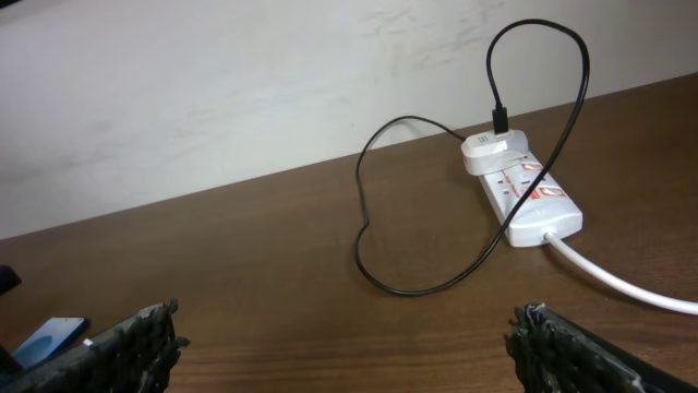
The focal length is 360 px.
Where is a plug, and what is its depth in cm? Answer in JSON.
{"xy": [493, 151], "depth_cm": 38.6}
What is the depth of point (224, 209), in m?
0.595
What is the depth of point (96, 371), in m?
0.065
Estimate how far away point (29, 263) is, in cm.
65.0
